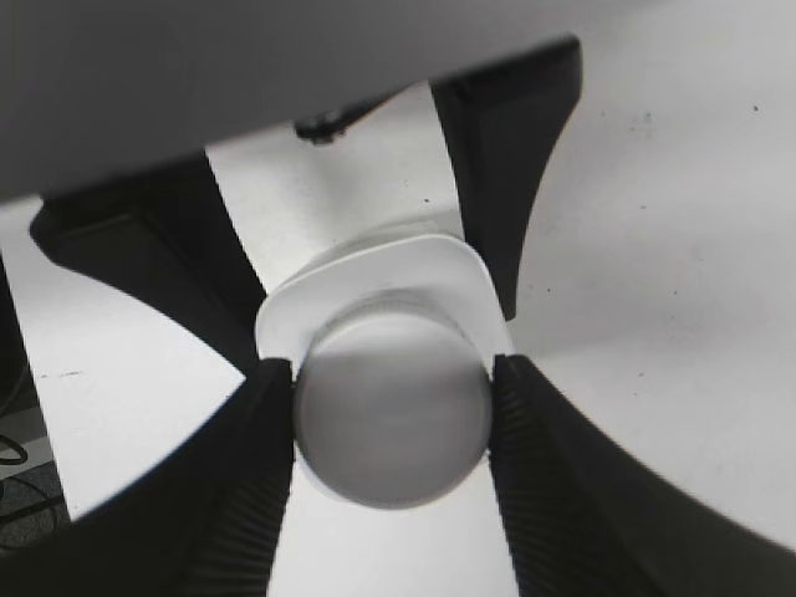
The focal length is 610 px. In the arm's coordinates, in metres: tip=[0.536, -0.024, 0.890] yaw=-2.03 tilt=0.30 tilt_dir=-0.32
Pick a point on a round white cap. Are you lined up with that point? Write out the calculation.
Round white cap: pixel (392, 406)
Where the gripper would land: (395, 403)
Offset right in the picture ≈ -0.001 m
Offset up in the picture ≈ 0.000 m
Picture right, in the arm's axes = (cos(yaw), sin(yaw)) = (cos(-2.03), sin(-2.03)) = (-0.443, -0.896)
Picture up, in the arm's axes = (-sin(yaw), cos(yaw)) = (0.896, -0.443)
Move = offset right × picture right + offset up × picture up = -0.001 × (-0.443, -0.896) + 0.000 × (0.896, -0.443) = (0.000, 0.001) m
Target = tip + move = (0.536, -0.024) + (0.000, 0.001) = (0.536, -0.023) m
Length of the move = √(0.000² + 0.001²) = 0.001 m
Lined up (within 0.02 m)? 0.001 < 0.02, so yes
